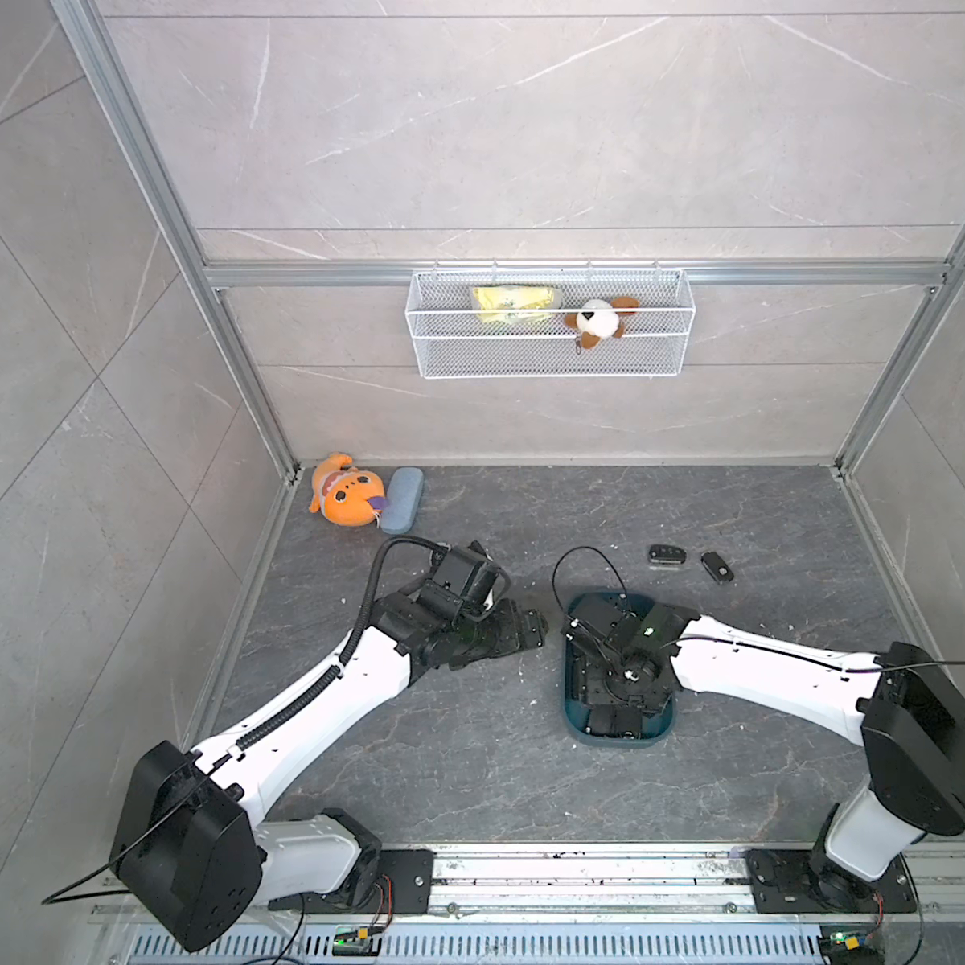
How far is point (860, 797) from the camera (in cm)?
55.8
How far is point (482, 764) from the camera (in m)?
0.850
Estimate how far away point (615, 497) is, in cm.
117.9
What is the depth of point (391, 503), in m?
1.118
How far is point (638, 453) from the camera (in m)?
1.258
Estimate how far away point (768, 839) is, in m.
0.786
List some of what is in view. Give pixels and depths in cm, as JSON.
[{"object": "orange plush toy", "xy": [344, 494], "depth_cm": 107.0}]
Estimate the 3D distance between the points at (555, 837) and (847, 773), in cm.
42.7
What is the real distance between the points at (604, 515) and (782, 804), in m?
0.566
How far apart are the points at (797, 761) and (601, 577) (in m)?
0.415
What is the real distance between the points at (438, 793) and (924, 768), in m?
0.612
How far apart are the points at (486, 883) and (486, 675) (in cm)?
28.3
